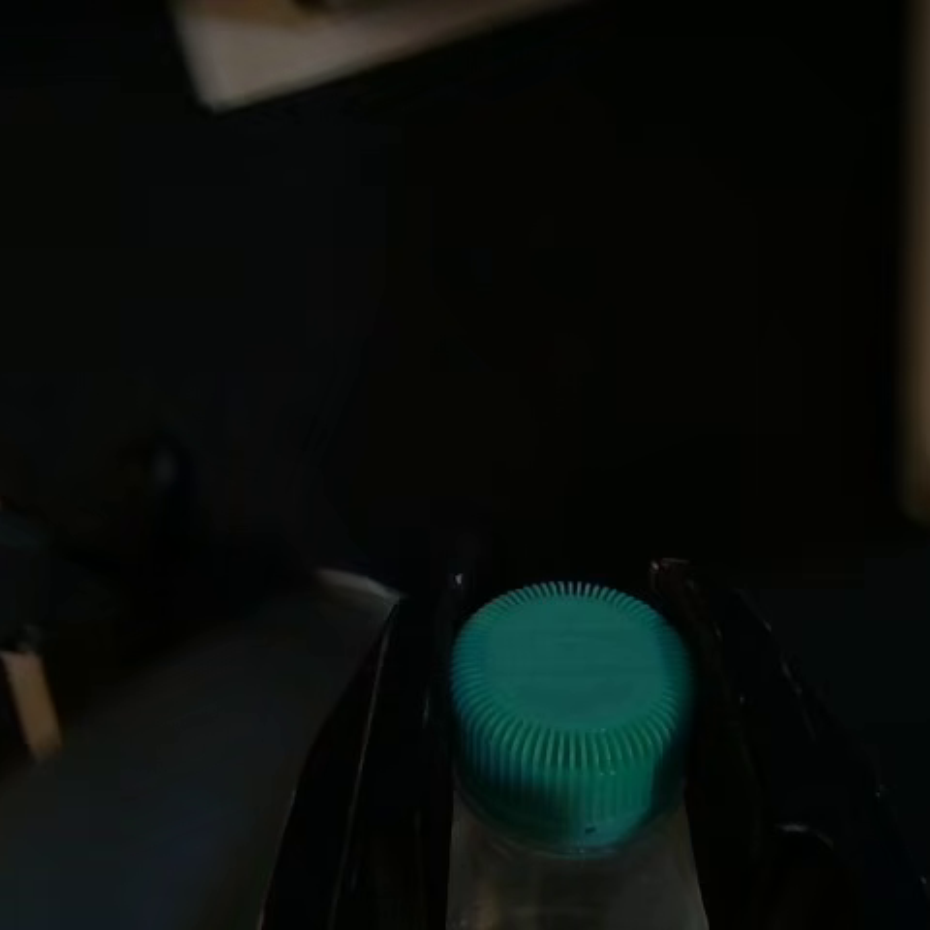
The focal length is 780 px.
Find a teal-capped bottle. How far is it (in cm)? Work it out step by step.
Location: (572, 679)
Edge pixels: (456, 756), (684, 756)
Apparent size = 684 - 456 = 228 px
Physical size ≈ 2.4 cm
Distance from the camera = focal length × physical size / apparent size = 780 × 2.4 / 228 = 8.2 cm
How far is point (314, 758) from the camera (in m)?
0.07
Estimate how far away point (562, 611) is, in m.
0.09
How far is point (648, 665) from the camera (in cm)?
8.5
